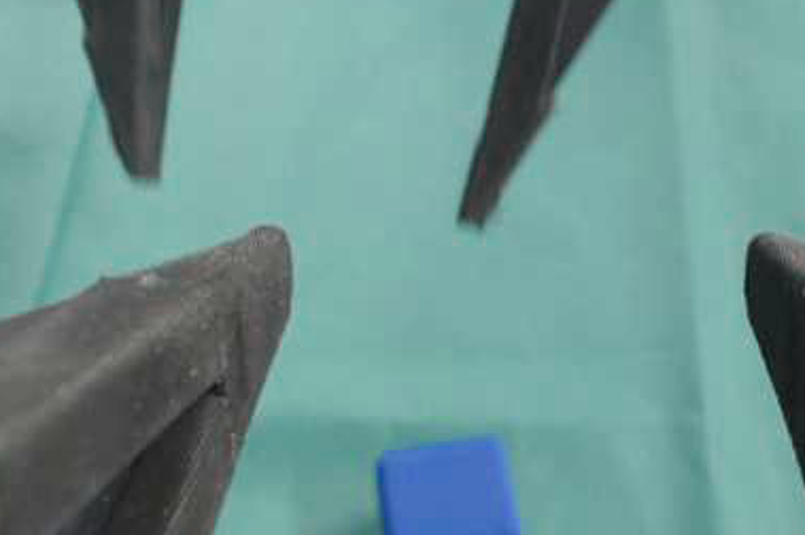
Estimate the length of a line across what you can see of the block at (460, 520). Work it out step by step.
Real size ≈ 3.9 cm
Opposite edges: (382, 532), (517, 513)
Apparent size = √((517 - 382)² + (532 - 513)²) = 136 px
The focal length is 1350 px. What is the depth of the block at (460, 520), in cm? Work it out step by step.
Distance = focal length · real size / apparent size = 1350 · 3.9 / 136 = 38.7 cm
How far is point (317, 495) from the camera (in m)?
0.44
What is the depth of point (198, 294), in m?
0.13
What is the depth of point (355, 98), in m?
0.54
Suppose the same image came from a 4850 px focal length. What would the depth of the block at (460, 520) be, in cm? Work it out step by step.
Distance = focal length · real size / apparent size = 4850 · 3.9 / 136 = 139.1 cm
